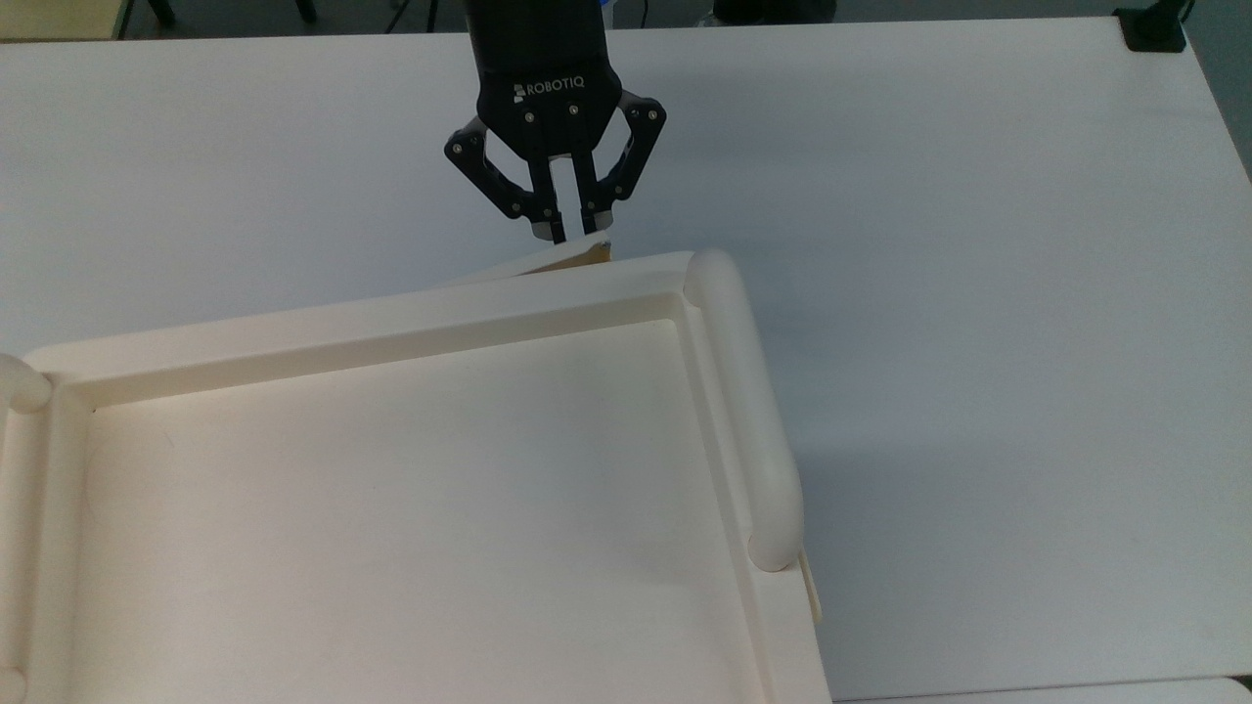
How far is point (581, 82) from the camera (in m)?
0.492
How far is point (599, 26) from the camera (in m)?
0.477
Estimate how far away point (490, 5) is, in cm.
45.5
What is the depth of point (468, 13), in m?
0.471
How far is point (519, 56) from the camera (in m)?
0.460
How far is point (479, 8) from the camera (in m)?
0.459
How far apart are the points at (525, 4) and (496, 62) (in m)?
0.035
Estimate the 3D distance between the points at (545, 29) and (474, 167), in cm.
9.2
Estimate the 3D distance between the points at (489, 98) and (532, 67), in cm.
4.1
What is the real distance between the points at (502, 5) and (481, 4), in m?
0.013
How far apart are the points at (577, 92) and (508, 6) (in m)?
0.063
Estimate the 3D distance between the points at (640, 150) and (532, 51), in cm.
8.6
